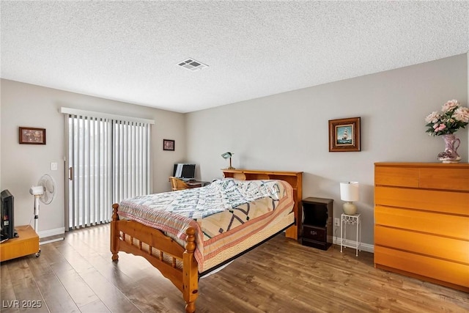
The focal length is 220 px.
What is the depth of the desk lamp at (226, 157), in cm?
469.1
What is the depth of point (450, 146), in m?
2.50
